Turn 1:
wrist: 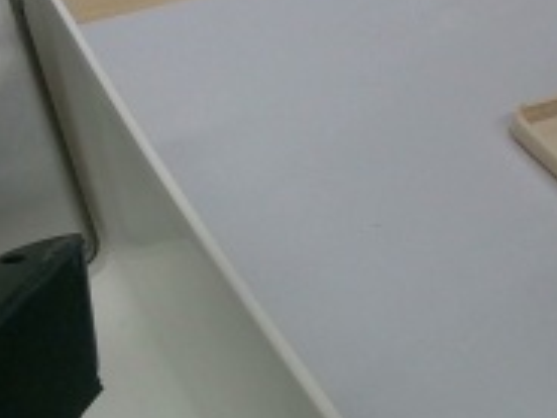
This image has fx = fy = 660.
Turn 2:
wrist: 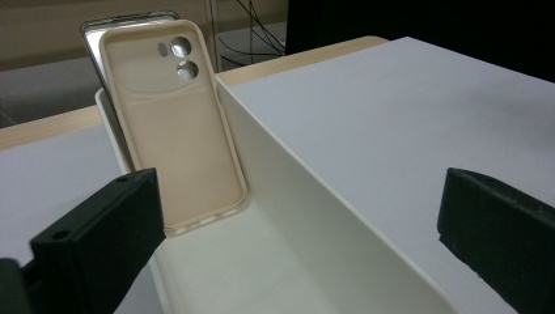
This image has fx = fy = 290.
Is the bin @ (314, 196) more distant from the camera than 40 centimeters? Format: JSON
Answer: {"answer": false}
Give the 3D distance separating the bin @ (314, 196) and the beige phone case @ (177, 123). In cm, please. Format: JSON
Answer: {"answer_cm": 14.2}
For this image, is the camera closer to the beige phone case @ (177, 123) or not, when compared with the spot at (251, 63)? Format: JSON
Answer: {"answer": true}
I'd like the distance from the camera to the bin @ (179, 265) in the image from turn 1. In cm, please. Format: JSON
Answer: {"answer_cm": 17.9}
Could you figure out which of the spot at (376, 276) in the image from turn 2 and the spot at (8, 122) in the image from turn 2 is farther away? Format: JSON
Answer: {"answer": "spot at (8, 122) in the image from turn 2"}
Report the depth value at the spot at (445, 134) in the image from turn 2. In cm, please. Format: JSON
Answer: {"answer_cm": 36.6}
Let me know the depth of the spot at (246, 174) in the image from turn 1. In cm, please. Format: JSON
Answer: {"answer_cm": 31.1}
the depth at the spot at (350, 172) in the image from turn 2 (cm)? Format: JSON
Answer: {"answer_cm": 30.5}
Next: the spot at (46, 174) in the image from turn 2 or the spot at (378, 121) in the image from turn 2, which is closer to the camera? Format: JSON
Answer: {"answer": "spot at (46, 174) in the image from turn 2"}
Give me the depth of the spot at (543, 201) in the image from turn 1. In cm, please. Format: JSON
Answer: {"answer_cm": 31.0}
